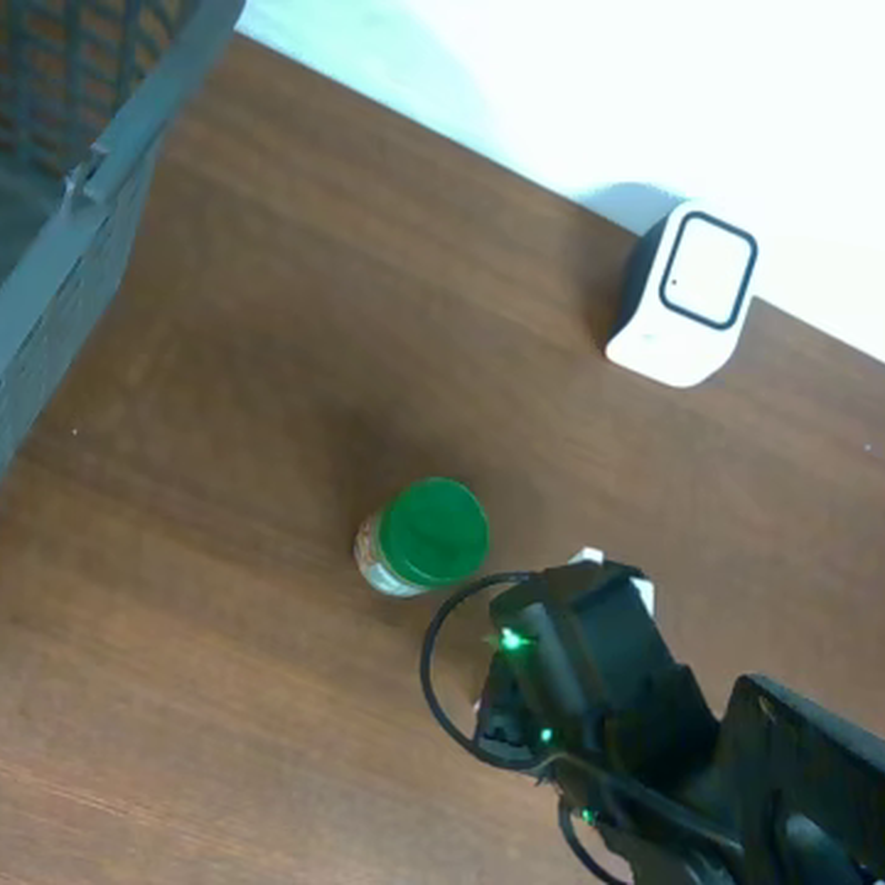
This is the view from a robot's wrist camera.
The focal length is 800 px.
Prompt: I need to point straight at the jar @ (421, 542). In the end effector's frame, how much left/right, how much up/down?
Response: Right by 53 mm; down by 202 mm.

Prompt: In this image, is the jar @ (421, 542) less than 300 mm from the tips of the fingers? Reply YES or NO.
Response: NO.

